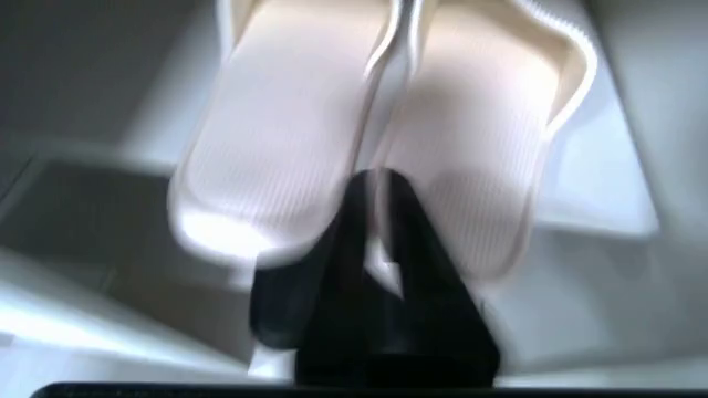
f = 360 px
how far is it the spot at 503,173 to the white slippers at 437,133
About 34 millimetres
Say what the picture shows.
A blurry close-up shows a black gripper reaching toward a pair of pale slippers.
How far is the white slippers at 437,133 from me, looking through this camera?
About 162 millimetres
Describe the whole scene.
Two pale slippers with ribbed insoles lie side by side on a light surface. A black gripper reaches up from the bottom edge toward the gap between them. The surroundings are grey and white, and the image is quite blurry.
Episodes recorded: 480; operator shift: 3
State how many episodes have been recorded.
480 episodes have been recorded.
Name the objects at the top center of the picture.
a pair of pale slippers
